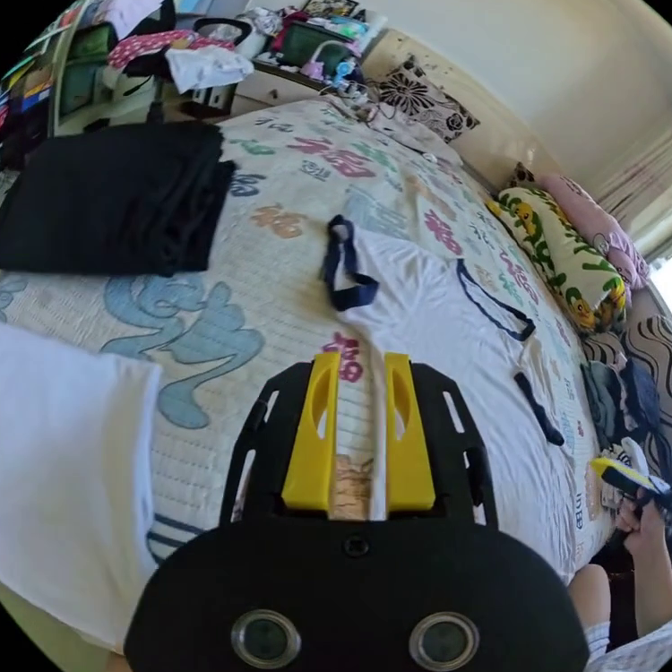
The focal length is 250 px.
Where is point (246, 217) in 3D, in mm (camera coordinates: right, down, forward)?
(-120, -157, 306)

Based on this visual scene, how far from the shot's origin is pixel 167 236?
0.616 feet

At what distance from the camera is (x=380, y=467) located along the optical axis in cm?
21.9

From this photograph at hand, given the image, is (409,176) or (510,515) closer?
(510,515)

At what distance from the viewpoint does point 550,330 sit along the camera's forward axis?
66.0 cm

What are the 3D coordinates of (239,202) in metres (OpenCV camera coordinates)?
(-0.138, -0.188, 0.316)

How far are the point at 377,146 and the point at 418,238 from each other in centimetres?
59.5

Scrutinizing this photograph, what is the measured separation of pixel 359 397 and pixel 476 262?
529mm

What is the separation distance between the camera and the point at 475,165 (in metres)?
1.493

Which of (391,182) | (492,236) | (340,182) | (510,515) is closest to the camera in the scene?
(510,515)

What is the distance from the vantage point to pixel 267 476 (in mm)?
66

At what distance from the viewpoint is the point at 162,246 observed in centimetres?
18.6

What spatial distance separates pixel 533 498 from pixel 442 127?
191.9cm

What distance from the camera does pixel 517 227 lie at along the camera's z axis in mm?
1080

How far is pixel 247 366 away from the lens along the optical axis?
0.714 ft

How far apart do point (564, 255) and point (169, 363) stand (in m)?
1.555

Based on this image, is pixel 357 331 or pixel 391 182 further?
pixel 391 182

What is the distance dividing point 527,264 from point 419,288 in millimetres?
1002

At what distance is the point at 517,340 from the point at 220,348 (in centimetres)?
56.4

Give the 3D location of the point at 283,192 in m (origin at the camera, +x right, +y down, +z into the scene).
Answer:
(-0.088, -0.229, 0.366)

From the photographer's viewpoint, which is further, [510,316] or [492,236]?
[492,236]

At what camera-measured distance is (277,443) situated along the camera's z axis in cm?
7.6

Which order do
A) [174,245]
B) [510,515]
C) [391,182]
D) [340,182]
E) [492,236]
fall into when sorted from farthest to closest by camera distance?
[492,236] > [391,182] > [340,182] > [510,515] > [174,245]
